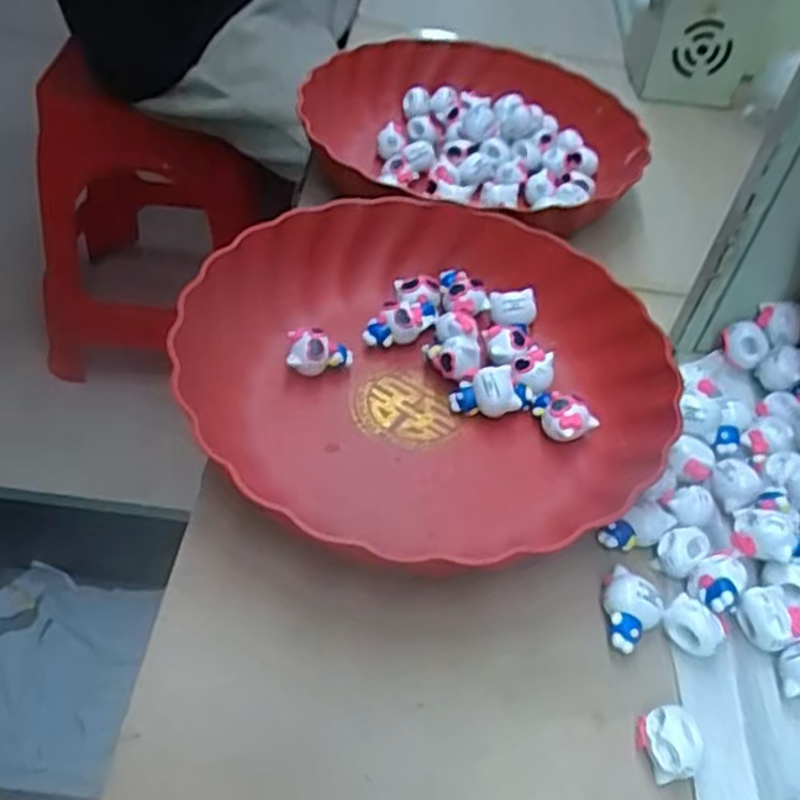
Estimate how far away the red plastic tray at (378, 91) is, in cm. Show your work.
Edge pixels: (300, 99), (648, 164)
Actual size ≈ 25.7 cm
Size in the image = √((648 − 300)² + (164 − 99)²) = 354 px
Focal length ≈ 800 px
Distance = focal length × actual size ÷ size in the image = 800 × 25.7 ÷ 354 = 58.1 cm
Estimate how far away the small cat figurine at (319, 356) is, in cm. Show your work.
Edge pixels: (285, 356), (352, 356)
Actual size ≈ 3.6 cm
Size in the image = 352 − 285 = 67 px
Distance = focal length × actual size ÷ size in the image = 800 × 3.6 ÷ 67 = 43.0 cm
